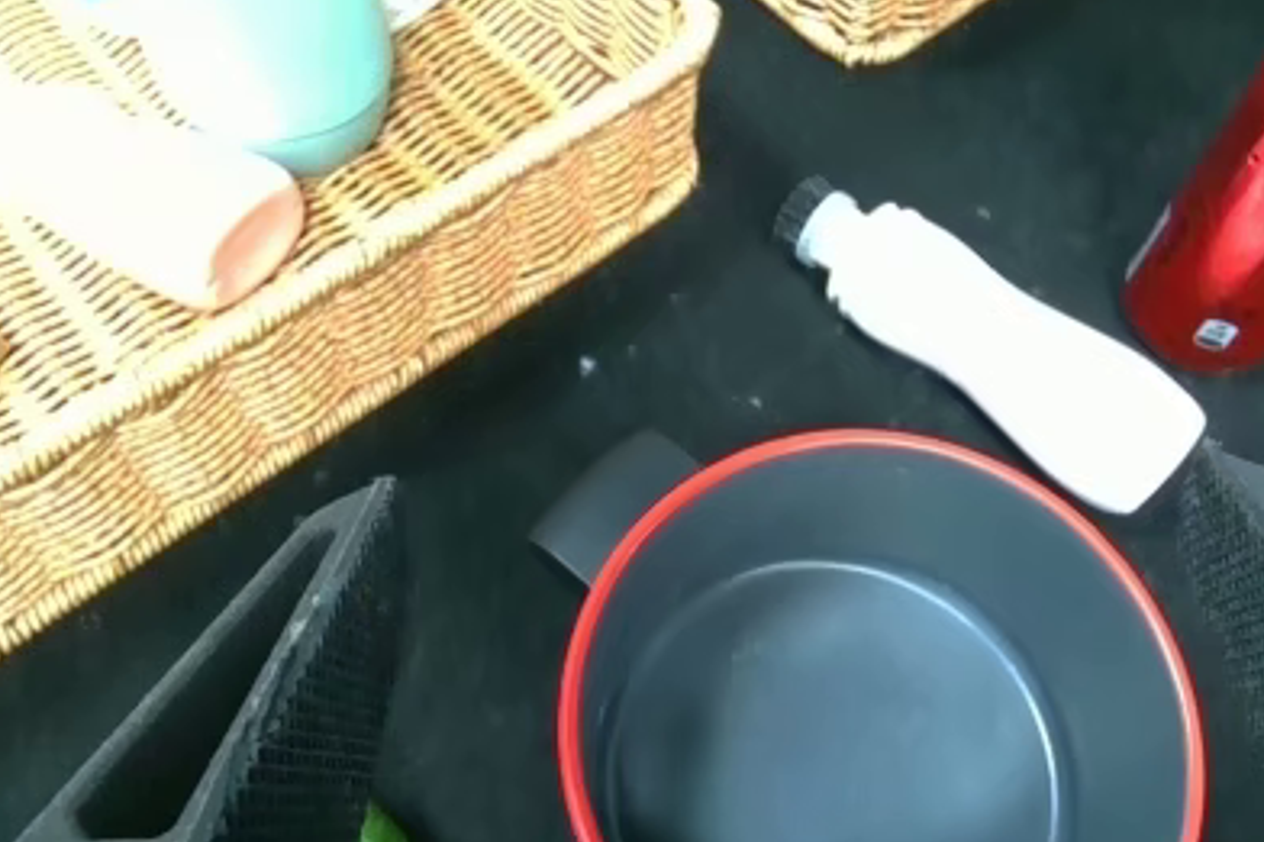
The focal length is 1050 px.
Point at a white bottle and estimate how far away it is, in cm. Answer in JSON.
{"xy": [1088, 404], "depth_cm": 31.4}
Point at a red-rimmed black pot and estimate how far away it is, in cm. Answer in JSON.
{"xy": [885, 750], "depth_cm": 29.9}
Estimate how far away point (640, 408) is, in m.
0.340
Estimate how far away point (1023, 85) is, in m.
0.413
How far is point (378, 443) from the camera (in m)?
0.327
